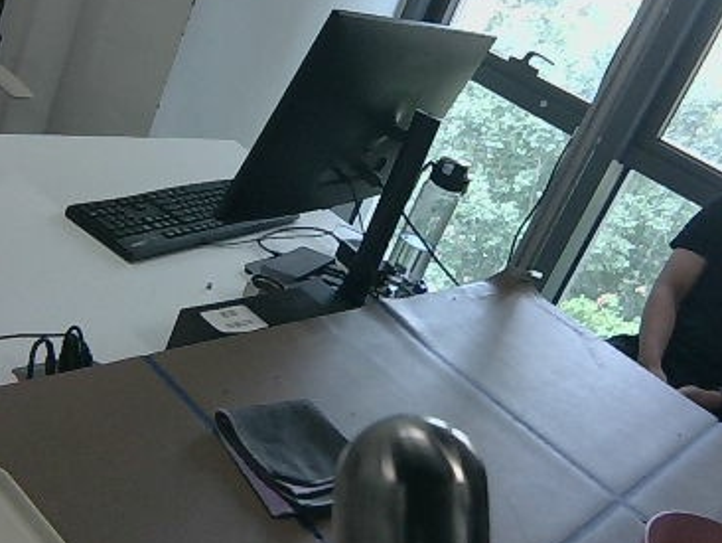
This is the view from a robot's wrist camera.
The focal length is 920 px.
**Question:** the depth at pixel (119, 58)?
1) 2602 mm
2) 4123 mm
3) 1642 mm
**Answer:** 1)

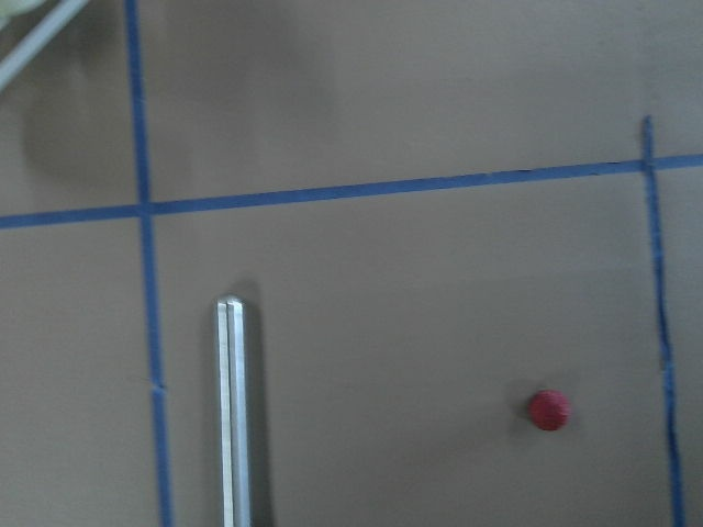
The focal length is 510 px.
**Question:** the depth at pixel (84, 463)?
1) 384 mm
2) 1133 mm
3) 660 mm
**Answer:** 1)

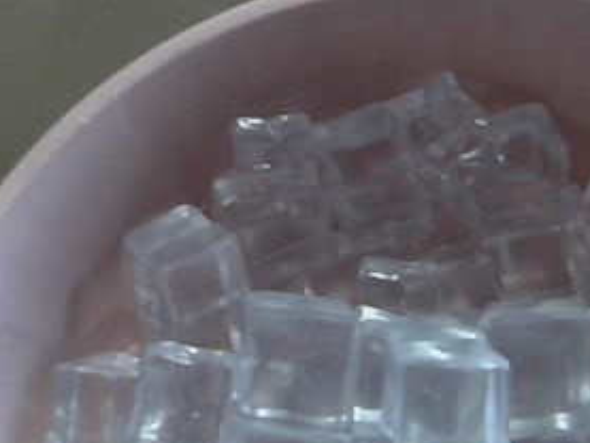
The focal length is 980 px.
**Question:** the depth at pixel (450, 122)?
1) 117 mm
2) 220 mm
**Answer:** 2)

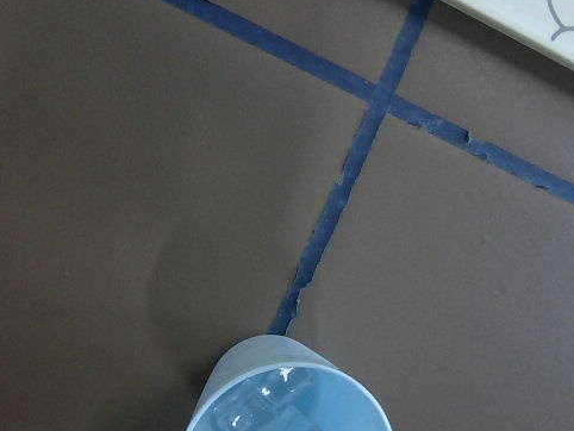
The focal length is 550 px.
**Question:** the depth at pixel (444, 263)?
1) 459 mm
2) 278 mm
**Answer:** 2)

